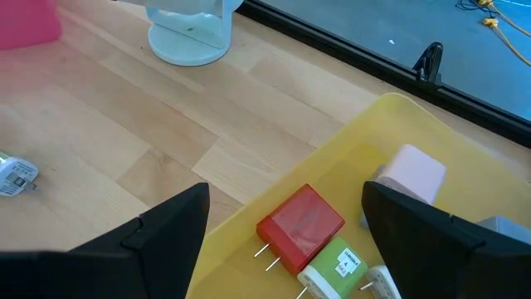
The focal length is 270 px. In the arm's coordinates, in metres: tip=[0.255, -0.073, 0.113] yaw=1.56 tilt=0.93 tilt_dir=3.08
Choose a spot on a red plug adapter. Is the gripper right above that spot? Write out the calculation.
Red plug adapter: pixel (295, 231)
Where the gripper would land: (267, 258)
Offset right in the image ≈ 0.019 m
Offset up in the image ≈ 0.014 m
Image right, in the arm's axes = (cos(yaw), sin(yaw)) = (cos(1.56), sin(1.56)) = (0.011, 1.000)
Image up, in the arm's axes = (-sin(yaw), cos(yaw)) = (-1.000, 0.011)
Move = offset right × image right + offset up × image up = 0.019 × (0.011, 1.000) + 0.014 × (-1.000, 0.011) = (-0.014, 0.019) m
New position = tip + move = (0.255, -0.073) + (-0.014, 0.019) = (0.241, -0.054) m
Distance to move = √((-0.014)² + 0.019²) = 0.024 m
Lined up (within 0.02 m)? 0.024 ≥ 0.02, so no
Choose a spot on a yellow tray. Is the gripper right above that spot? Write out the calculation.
Yellow tray: pixel (484, 192)
Where the gripper would land: (267, 258)
Offset right in the image ≈ 0.224 m
Offset up in the image ≈ 0.067 m
Image right, in the arm's axes = (cos(yaw), sin(yaw)) = (cos(1.56), sin(1.56)) = (0.011, 1.000)
Image up, in the arm's axes = (-sin(yaw), cos(yaw)) = (-1.000, 0.011)
Move = offset right × image right + offset up × image up = 0.224 × (0.011, 1.000) + 0.067 × (-1.000, 0.011) = (-0.065, 0.225) m
New position = tip + move = (0.255, -0.073) + (-0.065, 0.225) = (0.190, 0.152) m
Distance to move = √((-0.065)² + 0.225²) = 0.234 m
Lined up (within 0.02 m)? 0.234 ≥ 0.02, so no
